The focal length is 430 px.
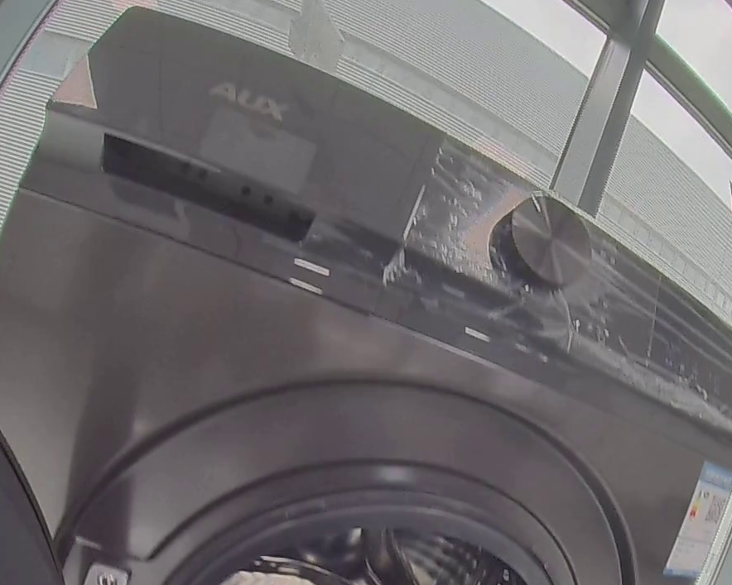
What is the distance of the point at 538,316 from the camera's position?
24.8cm

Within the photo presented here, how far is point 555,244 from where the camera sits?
0.24 m

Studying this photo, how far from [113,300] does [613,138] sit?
122.4 centimetres

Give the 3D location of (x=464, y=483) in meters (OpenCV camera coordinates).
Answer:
(0.058, 0.119, 0.248)

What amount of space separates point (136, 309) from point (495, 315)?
0.20 meters

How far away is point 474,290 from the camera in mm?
244

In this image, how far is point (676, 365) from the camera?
0.868ft

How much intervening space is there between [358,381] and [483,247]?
0.342 feet

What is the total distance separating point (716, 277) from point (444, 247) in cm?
163.3

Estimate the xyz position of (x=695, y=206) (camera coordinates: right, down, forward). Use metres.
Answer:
(1.144, -0.384, 1.284)

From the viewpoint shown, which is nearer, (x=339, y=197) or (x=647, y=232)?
(x=339, y=197)

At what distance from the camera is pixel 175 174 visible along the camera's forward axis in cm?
23.2

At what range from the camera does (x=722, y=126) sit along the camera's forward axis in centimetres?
128.9

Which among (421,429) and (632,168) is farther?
(632,168)

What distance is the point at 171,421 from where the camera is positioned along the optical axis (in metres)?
0.22

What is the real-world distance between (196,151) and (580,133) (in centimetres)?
123.0

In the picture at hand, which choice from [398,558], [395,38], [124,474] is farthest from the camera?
[395,38]

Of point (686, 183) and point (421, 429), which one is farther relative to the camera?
point (686, 183)

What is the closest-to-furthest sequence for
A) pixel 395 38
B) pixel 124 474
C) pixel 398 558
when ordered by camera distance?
pixel 124 474
pixel 398 558
pixel 395 38

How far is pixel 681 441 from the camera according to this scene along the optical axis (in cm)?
26.6

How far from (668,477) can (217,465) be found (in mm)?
328

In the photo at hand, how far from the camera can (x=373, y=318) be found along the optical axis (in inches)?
9.43

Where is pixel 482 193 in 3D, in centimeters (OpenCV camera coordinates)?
(6.6, -6.1, 25.5)
